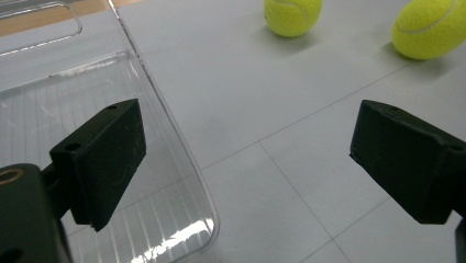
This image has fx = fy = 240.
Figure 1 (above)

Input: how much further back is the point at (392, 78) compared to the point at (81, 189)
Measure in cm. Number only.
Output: 18.9
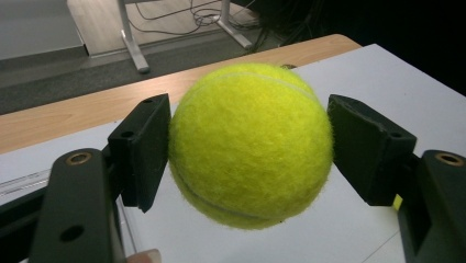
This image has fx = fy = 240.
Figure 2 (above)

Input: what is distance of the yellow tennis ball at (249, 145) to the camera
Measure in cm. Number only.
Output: 8.4
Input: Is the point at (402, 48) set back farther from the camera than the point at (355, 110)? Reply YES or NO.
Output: YES
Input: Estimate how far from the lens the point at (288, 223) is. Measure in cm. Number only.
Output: 26.2
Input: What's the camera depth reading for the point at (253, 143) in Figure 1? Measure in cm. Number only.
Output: 20.7
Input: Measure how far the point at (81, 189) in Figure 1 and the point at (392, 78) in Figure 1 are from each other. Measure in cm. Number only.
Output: 29.4
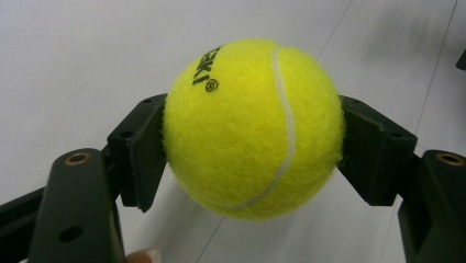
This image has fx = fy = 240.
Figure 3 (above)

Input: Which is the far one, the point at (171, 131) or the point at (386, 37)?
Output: point at (386, 37)
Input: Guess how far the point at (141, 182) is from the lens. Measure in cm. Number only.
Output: 7.9
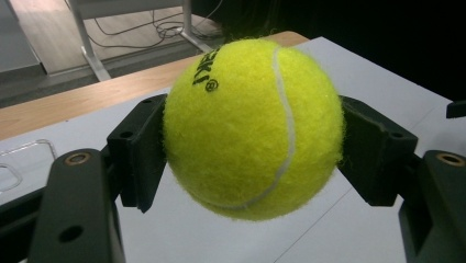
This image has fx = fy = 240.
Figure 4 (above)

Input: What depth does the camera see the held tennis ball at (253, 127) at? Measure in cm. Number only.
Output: 7.4
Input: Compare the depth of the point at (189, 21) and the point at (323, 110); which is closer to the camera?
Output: point at (323, 110)
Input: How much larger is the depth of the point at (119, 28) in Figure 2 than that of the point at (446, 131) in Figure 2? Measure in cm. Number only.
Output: 143.1
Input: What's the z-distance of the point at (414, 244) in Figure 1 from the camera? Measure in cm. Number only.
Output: 16.0
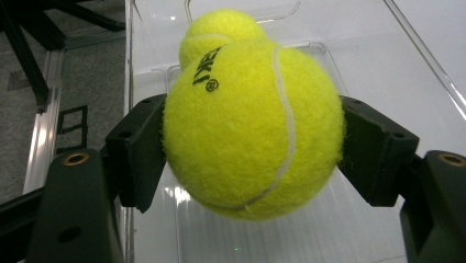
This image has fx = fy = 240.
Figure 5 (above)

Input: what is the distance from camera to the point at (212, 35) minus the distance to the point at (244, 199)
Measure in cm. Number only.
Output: 7.6
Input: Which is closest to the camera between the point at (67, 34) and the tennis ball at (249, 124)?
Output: tennis ball at (249, 124)
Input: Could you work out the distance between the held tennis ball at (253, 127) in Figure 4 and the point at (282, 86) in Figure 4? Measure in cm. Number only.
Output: 1.6
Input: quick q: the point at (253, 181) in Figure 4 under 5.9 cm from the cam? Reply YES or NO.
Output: NO
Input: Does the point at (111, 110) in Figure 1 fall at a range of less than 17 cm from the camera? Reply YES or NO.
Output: YES
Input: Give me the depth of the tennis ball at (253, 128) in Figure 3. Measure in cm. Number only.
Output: 7.5
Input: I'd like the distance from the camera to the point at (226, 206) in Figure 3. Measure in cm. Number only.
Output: 8.6
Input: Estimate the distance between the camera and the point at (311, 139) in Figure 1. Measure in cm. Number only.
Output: 20.9
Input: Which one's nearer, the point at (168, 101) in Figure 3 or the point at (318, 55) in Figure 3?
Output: point at (168, 101) in Figure 3
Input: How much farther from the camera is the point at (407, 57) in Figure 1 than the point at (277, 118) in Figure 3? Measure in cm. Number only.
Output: 19.9
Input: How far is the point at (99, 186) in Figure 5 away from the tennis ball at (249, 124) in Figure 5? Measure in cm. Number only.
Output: 4.5
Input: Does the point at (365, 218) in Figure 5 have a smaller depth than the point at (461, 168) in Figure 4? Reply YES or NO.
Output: NO
